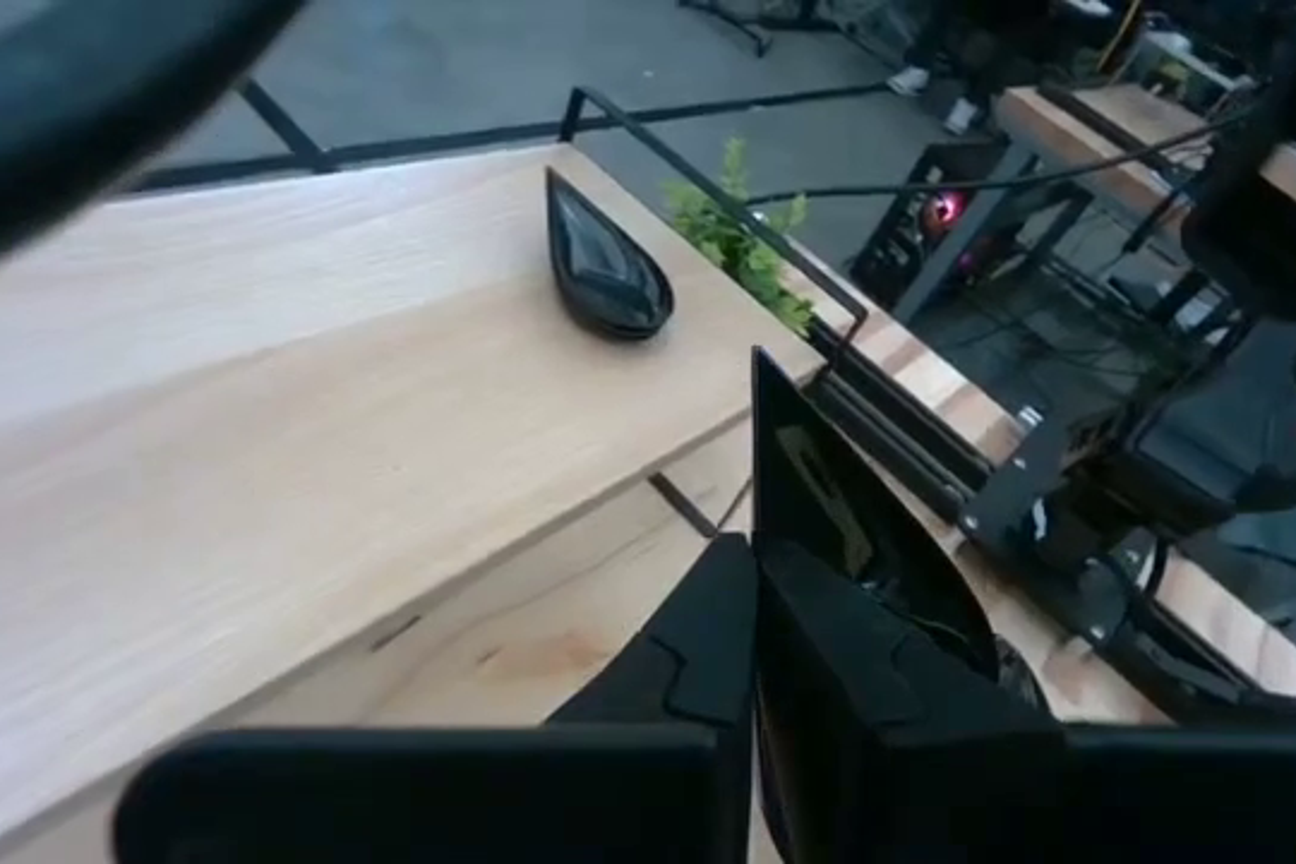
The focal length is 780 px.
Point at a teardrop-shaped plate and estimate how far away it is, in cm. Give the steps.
Location: (613, 284)
Endpoints: (548, 223), (657, 331)
Size in pixels = √((657 − 548)² + (331 − 223)²) = 153 px
Physical size ≈ 6.9 cm
Distance = focal length × physical size ÷ size in pixels = 780 × 6.9 ÷ 153 = 35.2 cm
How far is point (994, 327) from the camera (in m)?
2.536
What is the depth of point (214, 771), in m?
0.035
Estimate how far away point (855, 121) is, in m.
3.878
